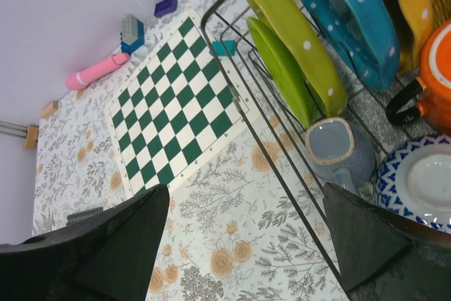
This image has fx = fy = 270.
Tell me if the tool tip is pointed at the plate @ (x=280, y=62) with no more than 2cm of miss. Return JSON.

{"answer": false}

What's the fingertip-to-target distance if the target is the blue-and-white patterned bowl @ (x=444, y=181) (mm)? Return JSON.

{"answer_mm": 178}

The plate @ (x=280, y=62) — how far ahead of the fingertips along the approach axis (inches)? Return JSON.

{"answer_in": 5.9}

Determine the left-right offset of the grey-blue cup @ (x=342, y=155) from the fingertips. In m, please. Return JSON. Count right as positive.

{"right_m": 0.083}

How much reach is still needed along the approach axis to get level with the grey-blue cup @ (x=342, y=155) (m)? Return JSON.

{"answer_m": 0.070}

